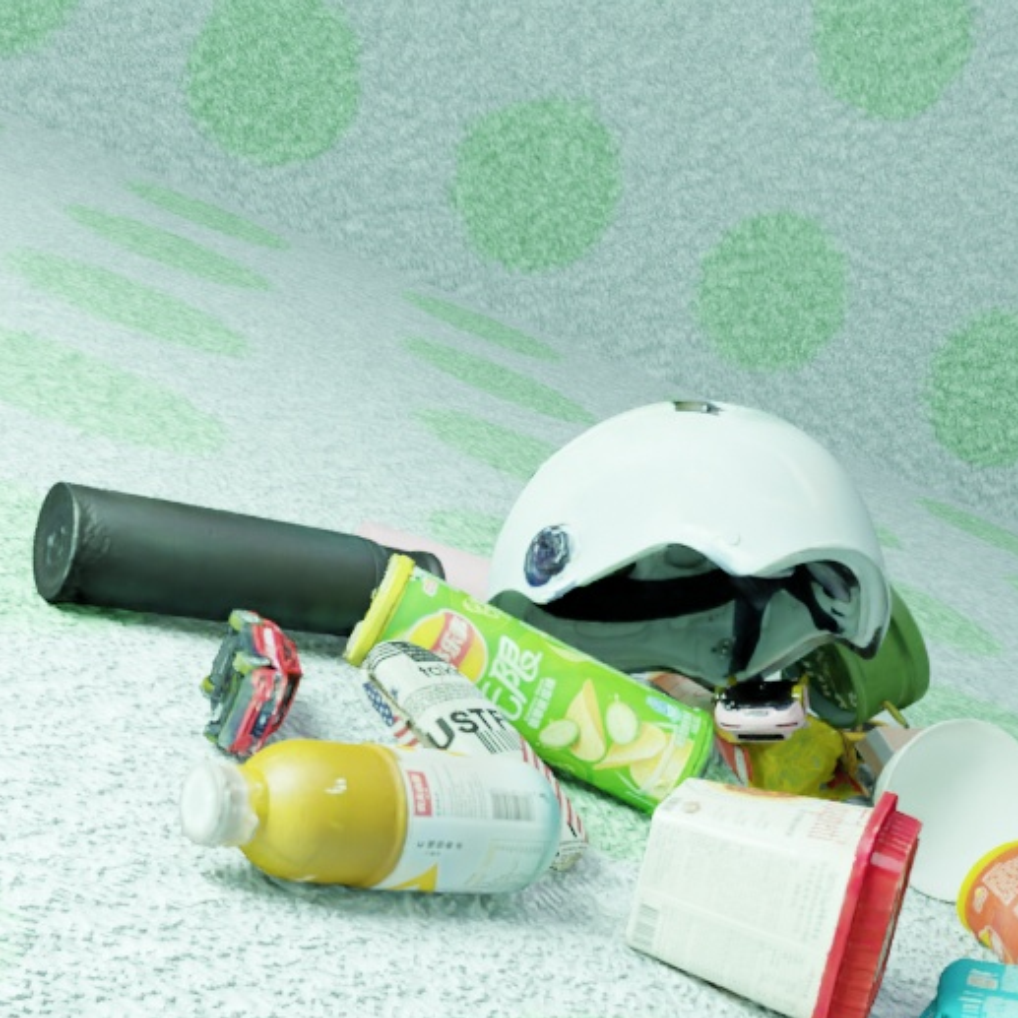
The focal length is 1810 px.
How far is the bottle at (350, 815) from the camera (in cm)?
83.6
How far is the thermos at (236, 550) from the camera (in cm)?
108.1
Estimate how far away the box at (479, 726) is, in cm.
96.9
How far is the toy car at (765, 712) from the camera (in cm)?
110.7
